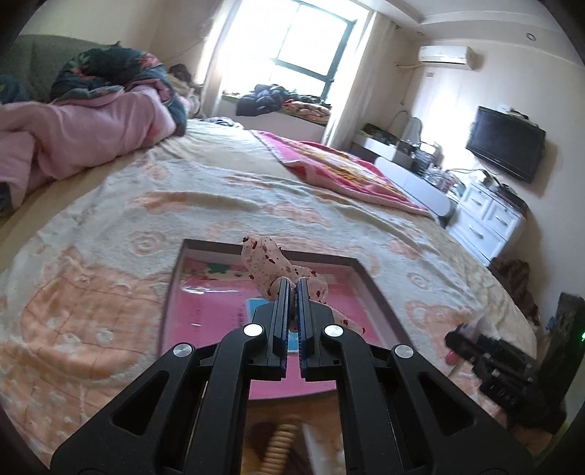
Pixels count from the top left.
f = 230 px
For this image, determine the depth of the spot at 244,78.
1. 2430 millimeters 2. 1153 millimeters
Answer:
1.
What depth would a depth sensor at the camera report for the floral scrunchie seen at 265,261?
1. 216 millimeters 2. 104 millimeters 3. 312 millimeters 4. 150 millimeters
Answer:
4.
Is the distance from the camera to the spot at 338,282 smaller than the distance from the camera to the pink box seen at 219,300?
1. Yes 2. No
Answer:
2.
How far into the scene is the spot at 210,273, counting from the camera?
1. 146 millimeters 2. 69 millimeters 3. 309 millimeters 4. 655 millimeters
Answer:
3.
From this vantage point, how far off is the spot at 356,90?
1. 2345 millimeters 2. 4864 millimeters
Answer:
1.
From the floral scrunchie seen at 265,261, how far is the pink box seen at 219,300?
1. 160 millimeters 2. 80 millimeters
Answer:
1.
